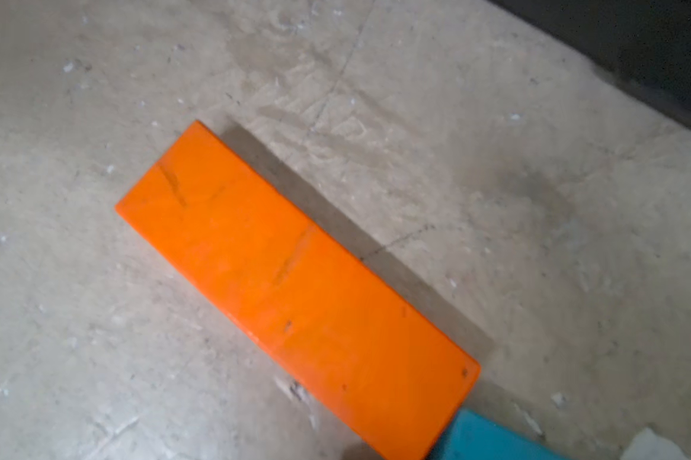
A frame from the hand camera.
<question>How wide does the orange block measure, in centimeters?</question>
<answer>2.8</answer>
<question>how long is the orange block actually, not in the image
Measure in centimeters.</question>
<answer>8.8</answer>
